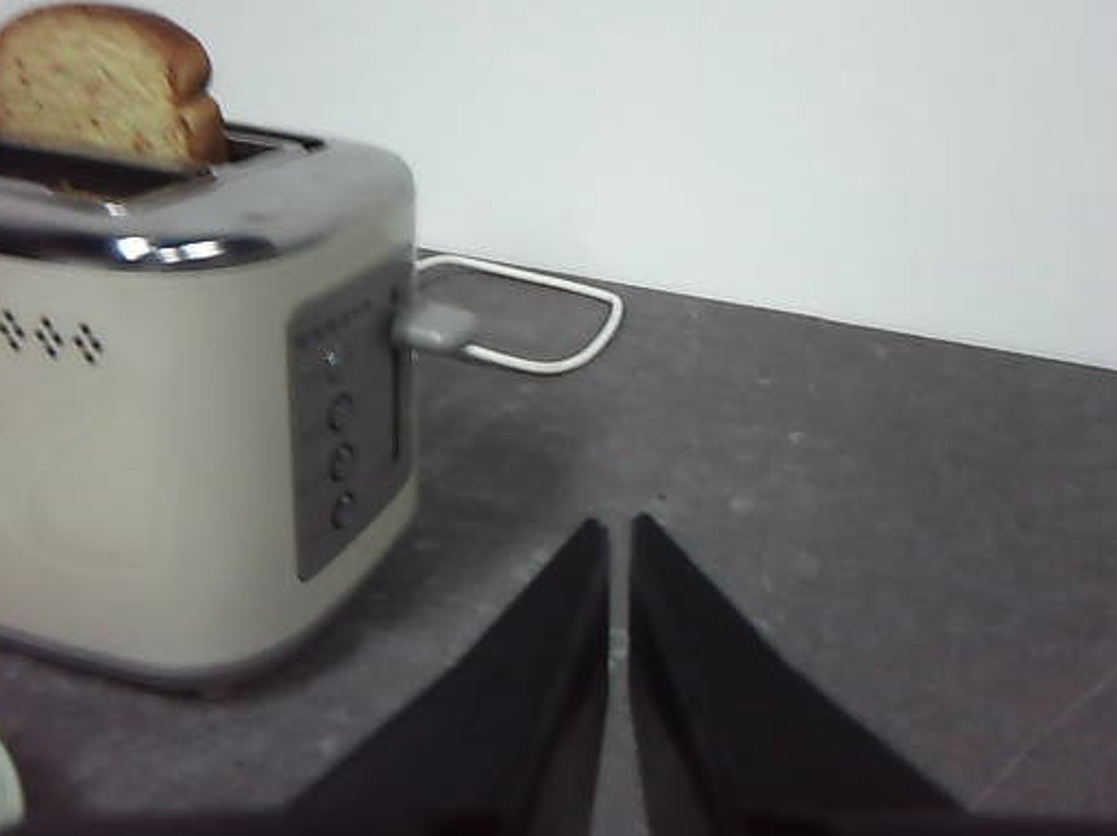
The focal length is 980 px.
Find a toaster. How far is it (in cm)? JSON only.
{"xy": [164, 427], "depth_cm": 30.5}
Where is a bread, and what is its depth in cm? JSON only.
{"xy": [81, 75], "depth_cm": 38.6}
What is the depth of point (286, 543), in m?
0.342
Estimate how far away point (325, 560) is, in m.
0.364
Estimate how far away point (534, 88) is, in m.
0.745
